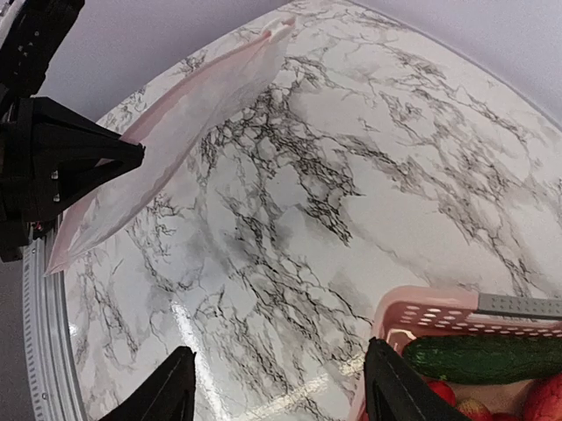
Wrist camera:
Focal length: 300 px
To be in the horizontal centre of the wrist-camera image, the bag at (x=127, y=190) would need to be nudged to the right.
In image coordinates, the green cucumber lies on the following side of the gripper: right.
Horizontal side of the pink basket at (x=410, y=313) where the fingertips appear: left
